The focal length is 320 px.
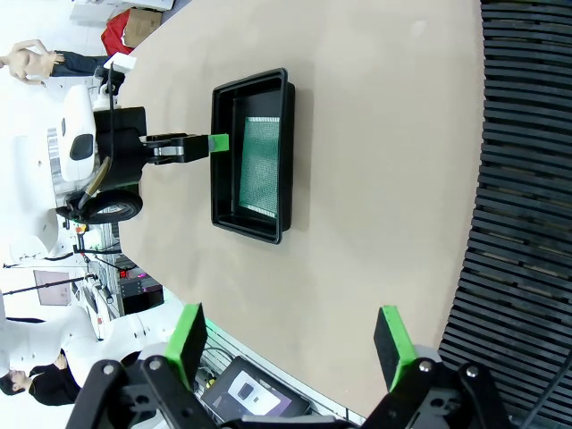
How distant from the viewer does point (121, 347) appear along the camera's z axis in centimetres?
75.6

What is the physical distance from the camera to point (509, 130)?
0.176m

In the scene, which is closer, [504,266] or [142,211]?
[504,266]

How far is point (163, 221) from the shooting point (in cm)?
63.8

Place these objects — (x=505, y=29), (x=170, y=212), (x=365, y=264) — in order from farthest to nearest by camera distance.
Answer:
(x=170, y=212), (x=365, y=264), (x=505, y=29)

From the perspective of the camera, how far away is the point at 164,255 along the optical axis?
64.9 cm

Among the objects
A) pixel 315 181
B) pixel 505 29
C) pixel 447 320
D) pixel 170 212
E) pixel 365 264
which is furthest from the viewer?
pixel 170 212

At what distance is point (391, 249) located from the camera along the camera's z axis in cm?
28.3

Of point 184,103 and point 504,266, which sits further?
point 184,103

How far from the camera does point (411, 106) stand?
250 mm

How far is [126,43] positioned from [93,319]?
2.492 metres

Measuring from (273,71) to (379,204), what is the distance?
179 millimetres

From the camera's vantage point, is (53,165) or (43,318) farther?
(43,318)

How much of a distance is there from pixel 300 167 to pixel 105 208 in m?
0.225

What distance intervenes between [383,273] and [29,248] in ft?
1.193

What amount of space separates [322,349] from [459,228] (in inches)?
8.49

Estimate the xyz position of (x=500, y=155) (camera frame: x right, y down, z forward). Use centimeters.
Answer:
(15.2, -4.8, 18.6)

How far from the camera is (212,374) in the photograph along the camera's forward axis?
0.868 m

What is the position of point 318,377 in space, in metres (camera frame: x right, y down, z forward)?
(0.041, 0.194, 0.369)

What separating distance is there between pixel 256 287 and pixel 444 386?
0.366 m

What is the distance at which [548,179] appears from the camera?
161 mm

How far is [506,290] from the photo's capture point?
0.190 meters

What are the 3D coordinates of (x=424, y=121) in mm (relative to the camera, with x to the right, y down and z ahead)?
(118, -87, 245)
